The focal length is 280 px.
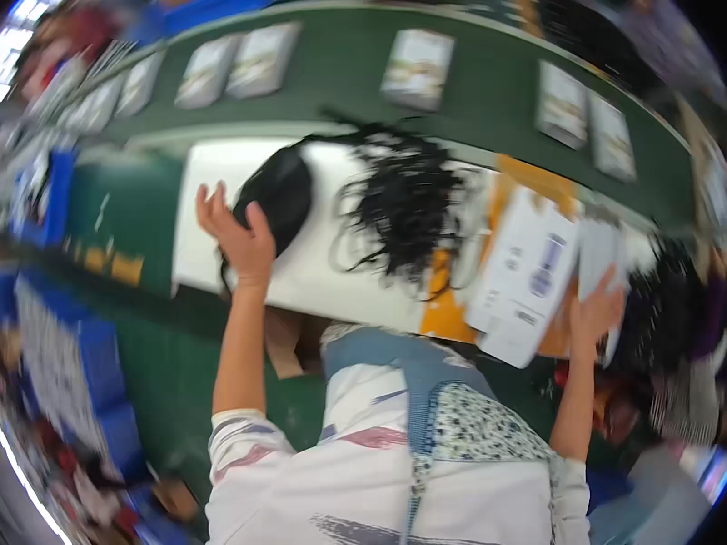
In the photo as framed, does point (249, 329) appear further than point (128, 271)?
No

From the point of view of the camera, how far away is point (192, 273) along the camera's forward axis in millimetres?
598

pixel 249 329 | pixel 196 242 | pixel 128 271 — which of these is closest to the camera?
pixel 249 329

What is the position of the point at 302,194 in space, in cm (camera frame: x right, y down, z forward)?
(-11.9, -15.5, 52.8)

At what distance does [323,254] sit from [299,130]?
0.273 m

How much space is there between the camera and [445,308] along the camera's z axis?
1.779ft

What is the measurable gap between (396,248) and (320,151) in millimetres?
255

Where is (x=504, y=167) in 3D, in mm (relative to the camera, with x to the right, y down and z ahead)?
(295, -219, 499)

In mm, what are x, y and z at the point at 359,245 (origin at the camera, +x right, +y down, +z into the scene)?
(-7, -53, 543)

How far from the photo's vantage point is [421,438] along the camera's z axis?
7.97 inches

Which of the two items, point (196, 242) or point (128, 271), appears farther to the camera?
point (128, 271)

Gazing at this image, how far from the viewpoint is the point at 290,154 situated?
0.512 meters

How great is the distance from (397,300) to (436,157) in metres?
0.298

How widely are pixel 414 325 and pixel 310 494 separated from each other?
42.0cm

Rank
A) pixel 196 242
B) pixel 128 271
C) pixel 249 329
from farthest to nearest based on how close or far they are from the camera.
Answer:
1. pixel 128 271
2. pixel 196 242
3. pixel 249 329

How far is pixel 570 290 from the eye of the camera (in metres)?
0.412

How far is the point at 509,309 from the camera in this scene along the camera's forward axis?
431 millimetres

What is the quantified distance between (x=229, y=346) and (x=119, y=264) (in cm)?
71.2

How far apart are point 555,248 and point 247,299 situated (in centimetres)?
50.5

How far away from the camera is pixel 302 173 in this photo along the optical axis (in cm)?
52.1

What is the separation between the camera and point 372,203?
529 mm

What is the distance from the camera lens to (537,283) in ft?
1.363
